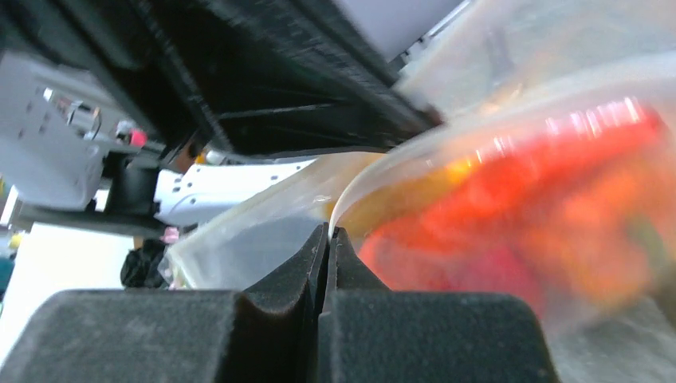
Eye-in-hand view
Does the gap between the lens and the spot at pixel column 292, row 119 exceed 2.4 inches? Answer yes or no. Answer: yes
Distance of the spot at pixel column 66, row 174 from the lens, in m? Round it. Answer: 0.29 metres or so.
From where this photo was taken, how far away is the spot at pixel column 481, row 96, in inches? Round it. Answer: The depth is 17 inches.
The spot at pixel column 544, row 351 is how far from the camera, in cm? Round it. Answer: About 3 centimetres from the camera.
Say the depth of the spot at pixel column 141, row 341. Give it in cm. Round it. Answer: Its depth is about 3 centimetres.
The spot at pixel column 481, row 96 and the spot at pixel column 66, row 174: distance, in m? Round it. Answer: Somewhere around 0.45 metres.
